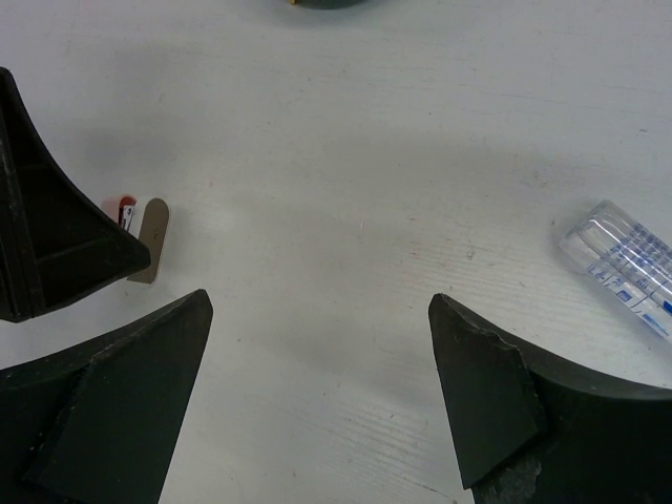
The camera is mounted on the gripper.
Question: Looking at this photo, what's the depth of the spot at pixel (452, 343)?
[A] 263 millimeters [B] 125 millimeters [C] 1167 millimeters [D] 554 millimeters
Answer: [B]

Question: How far away from the viewer does the spot at pixel (594, 310) sit?
[A] 212 millimeters [B] 362 millimeters
Answer: [A]

Question: what depth is the spot at pixel (499, 20) at
[A] 253 millimeters [B] 150 millimeters
Answer: [A]

